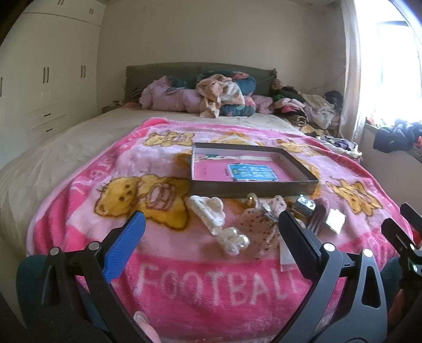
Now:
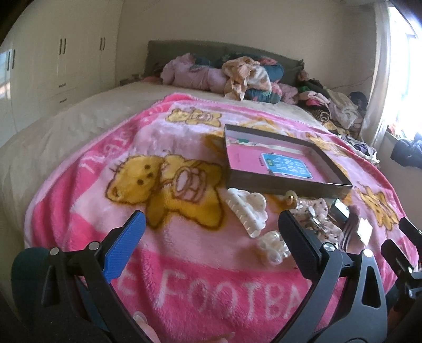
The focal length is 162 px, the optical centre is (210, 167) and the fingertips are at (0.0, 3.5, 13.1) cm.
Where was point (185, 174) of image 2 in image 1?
[157, 188]
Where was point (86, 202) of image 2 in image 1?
[79, 217]
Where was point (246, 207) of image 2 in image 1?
[205, 209]
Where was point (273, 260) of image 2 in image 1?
[230, 251]
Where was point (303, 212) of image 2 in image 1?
[259, 209]
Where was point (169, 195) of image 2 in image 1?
[144, 206]
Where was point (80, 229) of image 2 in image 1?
[75, 238]
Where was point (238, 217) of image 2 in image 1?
[201, 219]
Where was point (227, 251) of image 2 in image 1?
[192, 246]
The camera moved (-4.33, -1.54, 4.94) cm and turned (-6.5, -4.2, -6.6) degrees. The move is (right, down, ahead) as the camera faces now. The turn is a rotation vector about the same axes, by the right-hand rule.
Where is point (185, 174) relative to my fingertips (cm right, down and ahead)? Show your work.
In image 1: (157, 188)
Lens distortion: too large to triangulate
Estimated depth ≈ 28.2 cm
Right of the camera = (x - centre x) * depth / focal length = (185 - 210) * 28.2 / 162 = -4.4 cm
Down from the camera = (y - centre y) * depth / focal length = (174 - 167) * 28.2 / 162 = 1.2 cm
Offset = (right, down, depth) - fingertips = (-4.4, 1.2, 28.2) - (0.0, 3.5, 13.1) = (-4.4, -2.3, 15.1) cm
If I closed now, would that point be between the fingertips? no
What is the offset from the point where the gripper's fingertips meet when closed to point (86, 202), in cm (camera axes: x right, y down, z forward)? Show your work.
In image 1: (79, 217)
Lens distortion: too large to triangulate
Estimated depth ≈ 19.2 cm
Right of the camera ≈ -19.0 cm
Down from the camera ≈ 5.4 cm
Offset = (right, down, depth) - fingertips = (-19.0, 5.4, 19.2) - (0.0, 3.5, 13.1) = (-19.0, 1.9, 6.1) cm
If I closed now, would that point be between the fingertips? no
